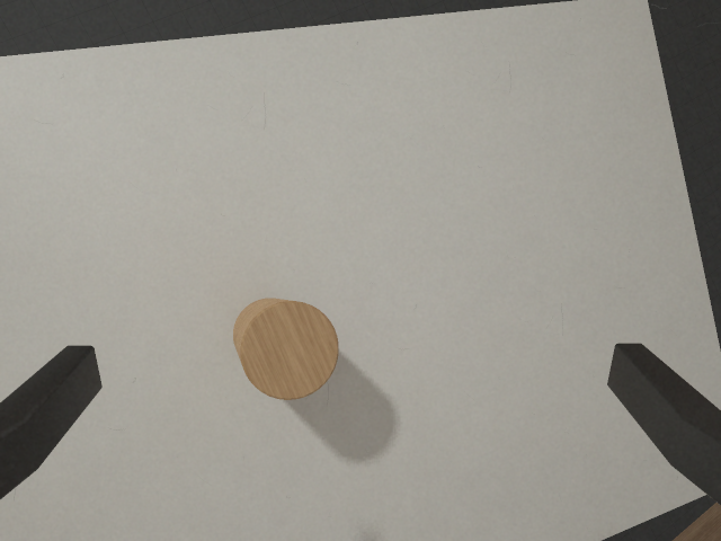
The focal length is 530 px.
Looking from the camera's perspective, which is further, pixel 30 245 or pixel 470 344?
pixel 470 344

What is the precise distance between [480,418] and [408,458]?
5.1 centimetres

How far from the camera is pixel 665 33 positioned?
0.38 metres

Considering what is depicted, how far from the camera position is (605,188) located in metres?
0.36

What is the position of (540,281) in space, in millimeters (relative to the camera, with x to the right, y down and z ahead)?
(116, 7, 341)

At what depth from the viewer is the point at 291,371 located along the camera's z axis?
212mm

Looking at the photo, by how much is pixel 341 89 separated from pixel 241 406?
18.9 centimetres

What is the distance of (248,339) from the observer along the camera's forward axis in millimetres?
208

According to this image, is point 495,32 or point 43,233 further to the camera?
point 495,32

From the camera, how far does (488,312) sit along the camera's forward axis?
330 millimetres

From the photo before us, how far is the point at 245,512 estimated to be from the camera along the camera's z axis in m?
0.29

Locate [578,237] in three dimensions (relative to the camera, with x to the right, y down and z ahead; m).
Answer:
(0.144, -0.022, 0.350)

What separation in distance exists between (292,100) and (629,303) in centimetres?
25.7

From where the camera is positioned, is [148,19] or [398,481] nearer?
[148,19]

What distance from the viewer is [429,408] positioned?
1.041 ft

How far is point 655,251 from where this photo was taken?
36.6 cm

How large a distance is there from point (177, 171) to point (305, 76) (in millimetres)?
91
